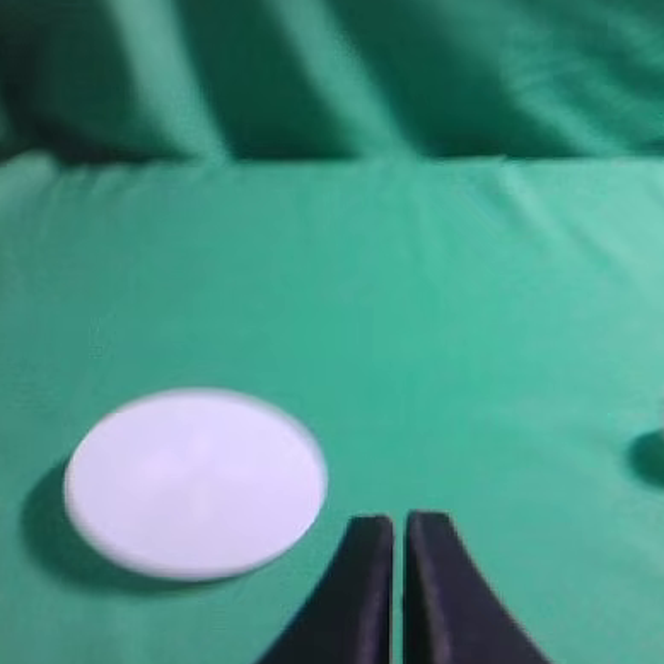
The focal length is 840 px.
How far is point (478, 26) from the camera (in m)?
0.536
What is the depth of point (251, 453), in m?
0.360
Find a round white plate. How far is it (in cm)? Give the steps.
Location: (193, 483)
Endpoints: (65, 484), (325, 484)
Size in pixels = 325 - 65 = 260 px
Actual size ~ 10.2 cm
Depth = focal length * actual size / size in pixels = 840 * 10.2 / 260 = 33.0 cm
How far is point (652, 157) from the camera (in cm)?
61.2
